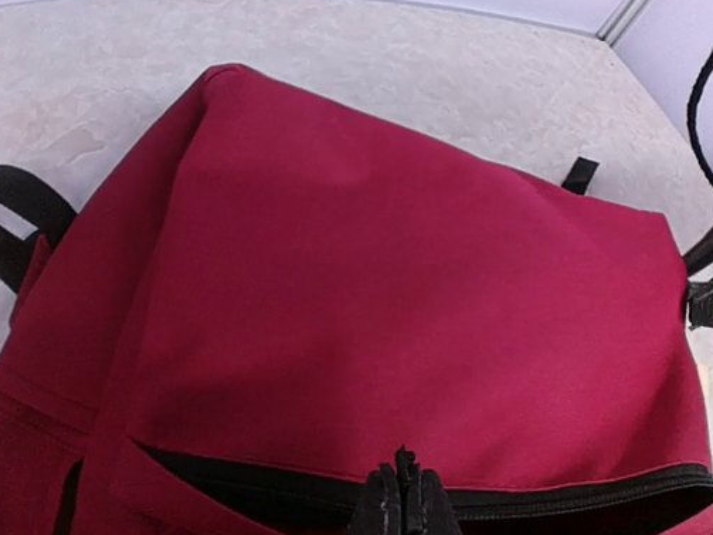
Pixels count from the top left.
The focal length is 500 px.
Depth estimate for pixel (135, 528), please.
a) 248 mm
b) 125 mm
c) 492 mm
b) 125 mm
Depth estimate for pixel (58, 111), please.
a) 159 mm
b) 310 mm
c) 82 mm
b) 310 mm
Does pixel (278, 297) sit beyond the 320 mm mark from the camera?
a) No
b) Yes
a) No
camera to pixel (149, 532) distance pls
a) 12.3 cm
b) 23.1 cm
a) 12.3 cm
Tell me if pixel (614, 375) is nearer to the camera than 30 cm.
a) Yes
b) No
a) Yes
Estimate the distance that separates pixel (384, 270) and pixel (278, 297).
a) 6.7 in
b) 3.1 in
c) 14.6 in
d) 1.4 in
d) 1.4 in
